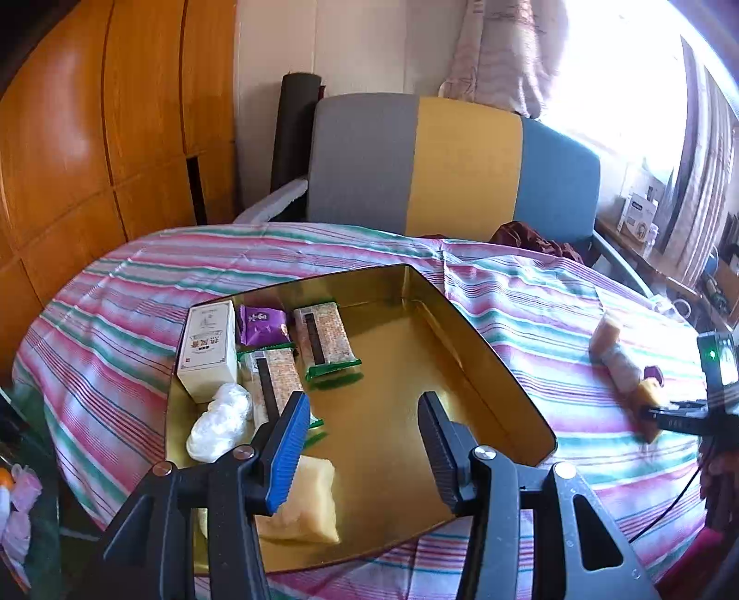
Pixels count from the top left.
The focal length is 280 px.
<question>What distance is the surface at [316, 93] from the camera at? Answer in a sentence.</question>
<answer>Looking through the camera, the surface at [316, 93] is about 87.4 centimeters away.</answer>
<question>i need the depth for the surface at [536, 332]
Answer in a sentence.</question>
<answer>The estimated depth of the surface at [536, 332] from the camera is 34.1 centimeters.</answer>
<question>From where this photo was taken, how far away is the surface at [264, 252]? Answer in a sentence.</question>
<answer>The surface at [264, 252] appears at a camera distance of 47.5 centimeters.</answer>
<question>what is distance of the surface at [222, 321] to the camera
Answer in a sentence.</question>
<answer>Measured from the camera, the surface at [222, 321] is 26.2 centimeters away.</answer>
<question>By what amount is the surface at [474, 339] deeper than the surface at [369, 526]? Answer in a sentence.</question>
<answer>How much farther the surface at [474, 339] is than the surface at [369, 526] from the camera: 8.2 centimeters.</answer>
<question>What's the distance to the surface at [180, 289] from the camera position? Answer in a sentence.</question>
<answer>From the look of it, the surface at [180, 289] is 39.2 centimeters from the camera.</answer>
